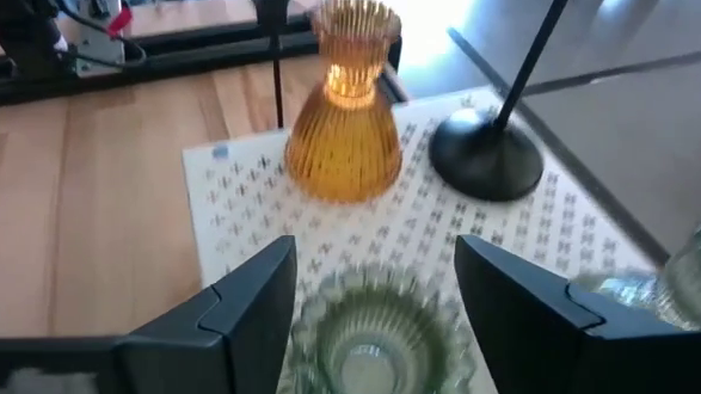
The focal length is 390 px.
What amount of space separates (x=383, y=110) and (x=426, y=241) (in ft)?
0.24

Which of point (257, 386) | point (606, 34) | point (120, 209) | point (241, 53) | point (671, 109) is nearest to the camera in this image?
point (257, 386)

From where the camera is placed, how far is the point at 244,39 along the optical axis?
20.79 inches

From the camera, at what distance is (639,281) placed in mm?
142

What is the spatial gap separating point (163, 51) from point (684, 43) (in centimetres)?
291.8

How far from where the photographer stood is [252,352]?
6.9cm

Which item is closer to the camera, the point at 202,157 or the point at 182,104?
the point at 202,157

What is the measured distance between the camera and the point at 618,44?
222.4 cm

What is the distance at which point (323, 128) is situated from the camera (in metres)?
0.20

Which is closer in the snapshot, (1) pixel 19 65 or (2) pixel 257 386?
(2) pixel 257 386

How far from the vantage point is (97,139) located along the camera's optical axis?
0.41 metres

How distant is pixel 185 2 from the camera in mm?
585

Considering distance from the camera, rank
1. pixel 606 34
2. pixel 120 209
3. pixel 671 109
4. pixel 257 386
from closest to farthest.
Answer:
pixel 257 386
pixel 120 209
pixel 671 109
pixel 606 34

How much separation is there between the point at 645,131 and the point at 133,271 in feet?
7.04

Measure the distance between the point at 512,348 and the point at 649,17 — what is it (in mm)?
3220

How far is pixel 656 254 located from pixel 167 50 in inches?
63.98

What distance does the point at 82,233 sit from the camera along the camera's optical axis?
13.65 inches

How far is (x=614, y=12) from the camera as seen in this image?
2466 mm

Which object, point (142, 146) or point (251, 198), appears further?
point (142, 146)

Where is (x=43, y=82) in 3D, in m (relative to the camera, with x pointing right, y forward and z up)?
(-0.350, 0.438, 0.130)

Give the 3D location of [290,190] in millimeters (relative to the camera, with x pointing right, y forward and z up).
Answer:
(-33, 219, 4)

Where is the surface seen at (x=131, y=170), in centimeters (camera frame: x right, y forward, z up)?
(-22.2, 39.4, 2.7)

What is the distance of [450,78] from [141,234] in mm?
1897
